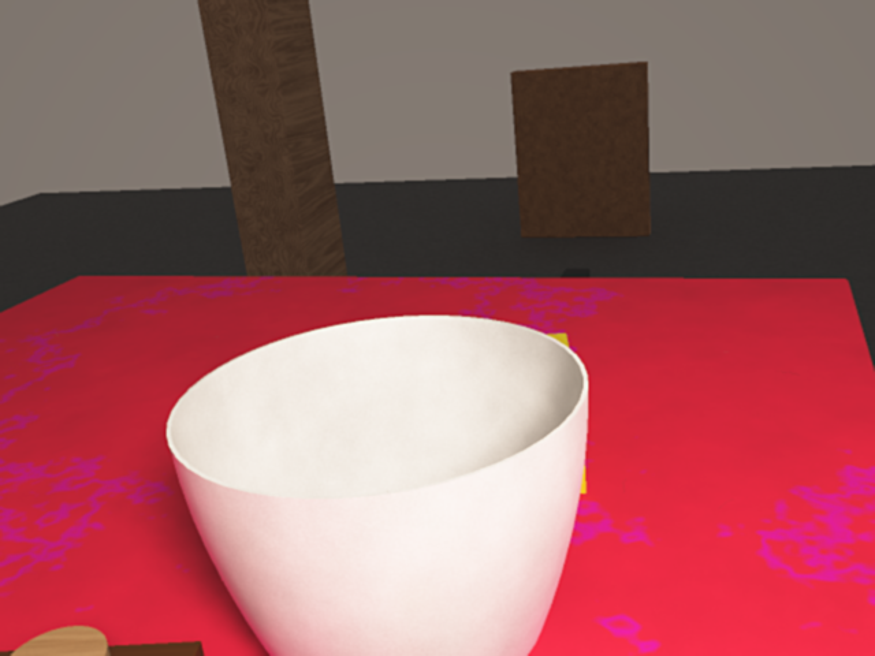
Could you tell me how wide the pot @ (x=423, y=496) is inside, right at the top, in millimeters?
144 millimetres.
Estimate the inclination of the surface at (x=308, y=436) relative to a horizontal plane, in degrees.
78 deg.
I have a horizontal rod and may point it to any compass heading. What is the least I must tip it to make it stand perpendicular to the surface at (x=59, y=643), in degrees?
90 deg.
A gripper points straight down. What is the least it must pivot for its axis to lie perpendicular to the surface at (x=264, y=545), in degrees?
84 deg.
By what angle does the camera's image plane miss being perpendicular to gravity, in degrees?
70 deg.
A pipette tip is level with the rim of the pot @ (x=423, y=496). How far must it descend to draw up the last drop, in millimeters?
94 millimetres.
